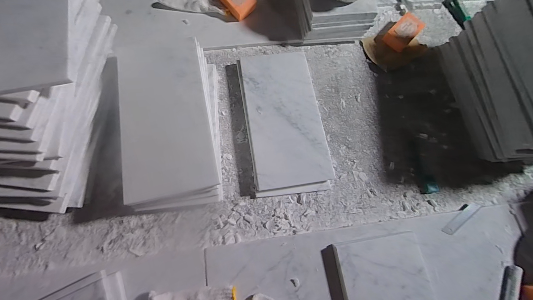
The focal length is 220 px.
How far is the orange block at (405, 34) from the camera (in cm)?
56.4
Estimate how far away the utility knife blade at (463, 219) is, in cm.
44.7
